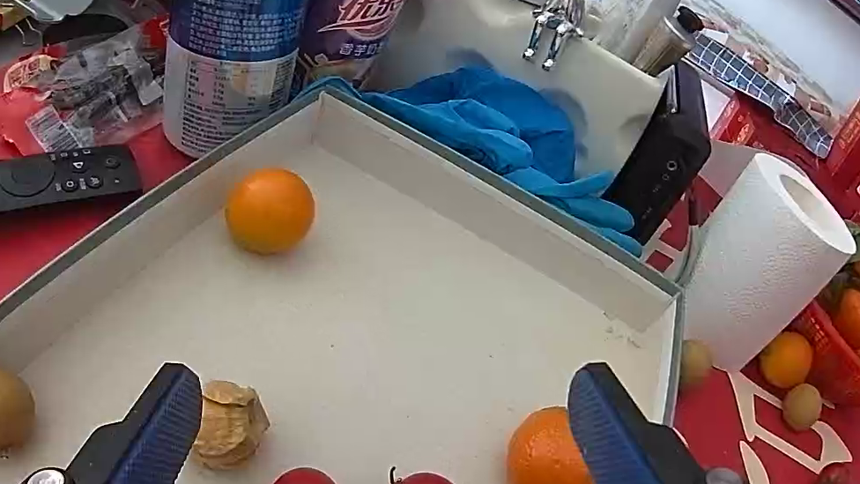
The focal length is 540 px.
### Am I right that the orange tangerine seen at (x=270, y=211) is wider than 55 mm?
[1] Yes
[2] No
2

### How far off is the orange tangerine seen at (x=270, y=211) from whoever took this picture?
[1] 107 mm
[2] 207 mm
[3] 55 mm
2

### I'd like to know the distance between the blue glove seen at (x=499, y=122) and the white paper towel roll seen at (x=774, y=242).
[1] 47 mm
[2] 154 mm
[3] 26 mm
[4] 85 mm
2

